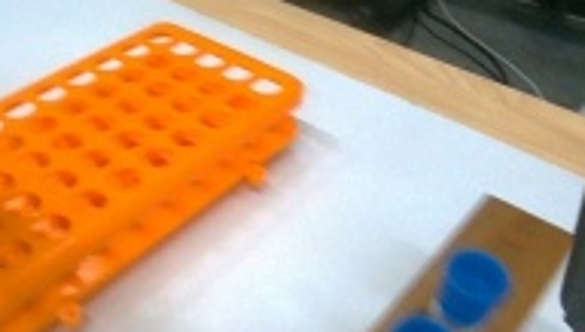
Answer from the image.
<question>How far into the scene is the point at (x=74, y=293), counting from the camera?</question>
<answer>296 mm.</answer>
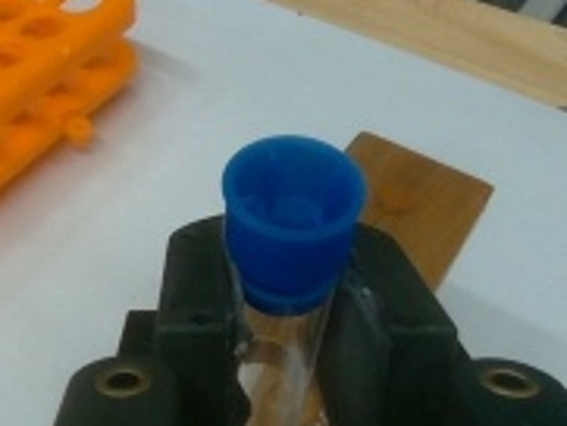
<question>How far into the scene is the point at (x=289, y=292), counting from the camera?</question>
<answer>72 mm.</answer>
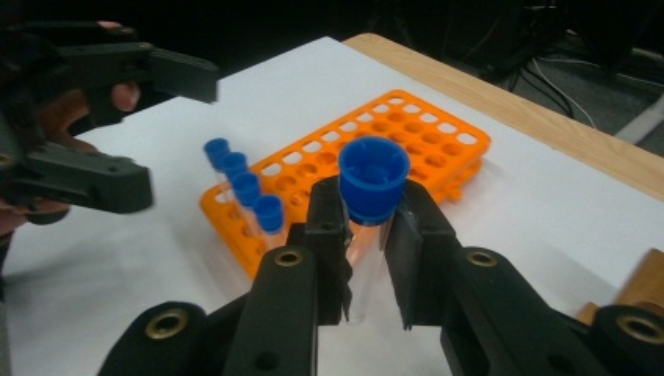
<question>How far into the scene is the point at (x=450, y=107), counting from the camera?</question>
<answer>426 mm.</answer>
